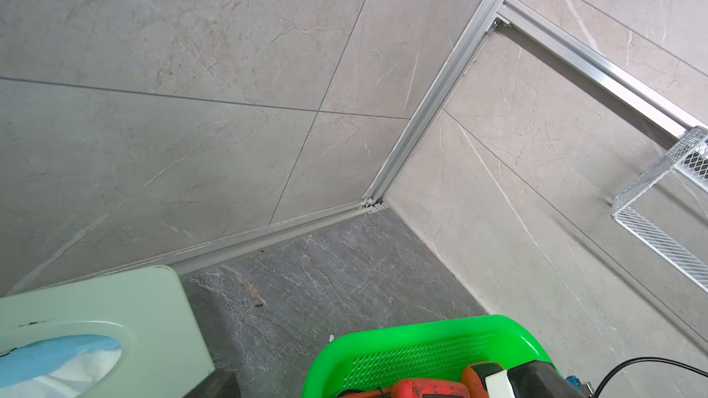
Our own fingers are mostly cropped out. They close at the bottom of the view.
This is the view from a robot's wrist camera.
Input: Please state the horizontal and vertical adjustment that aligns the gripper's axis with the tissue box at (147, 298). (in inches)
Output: Left 7.0 inches and down 2.8 inches.
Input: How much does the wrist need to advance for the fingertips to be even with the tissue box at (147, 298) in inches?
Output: About 4.6 inches.
